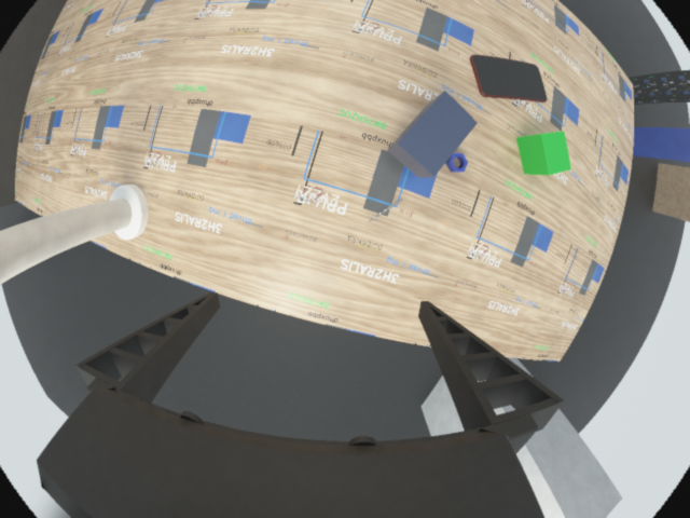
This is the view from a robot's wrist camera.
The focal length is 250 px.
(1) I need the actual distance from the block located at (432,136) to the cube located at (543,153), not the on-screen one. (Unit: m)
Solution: 0.177 m
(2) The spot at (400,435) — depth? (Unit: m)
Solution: 1.388 m
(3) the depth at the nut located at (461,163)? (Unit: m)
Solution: 0.297 m
